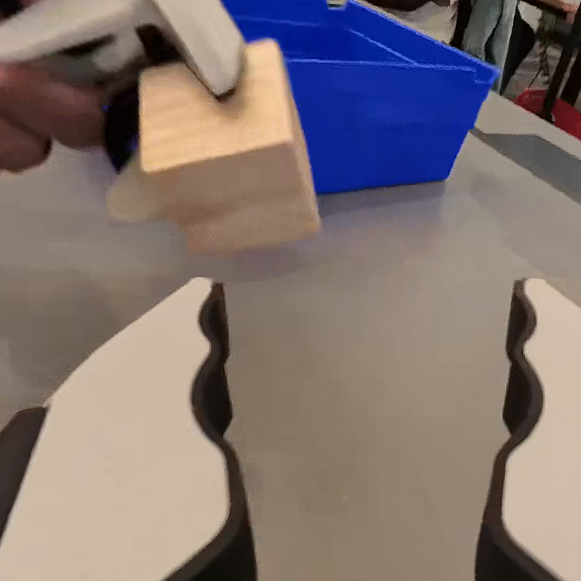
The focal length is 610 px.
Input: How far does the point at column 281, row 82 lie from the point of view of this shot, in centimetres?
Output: approximately 16.5 cm
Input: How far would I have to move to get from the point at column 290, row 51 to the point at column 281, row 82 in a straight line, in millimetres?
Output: approximately 485 mm
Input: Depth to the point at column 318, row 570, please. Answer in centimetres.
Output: approximately 21.5 cm
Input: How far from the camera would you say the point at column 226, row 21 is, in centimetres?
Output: approximately 16.9 cm
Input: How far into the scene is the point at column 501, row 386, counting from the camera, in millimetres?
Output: approximately 317 mm
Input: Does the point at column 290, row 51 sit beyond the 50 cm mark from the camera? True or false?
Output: true
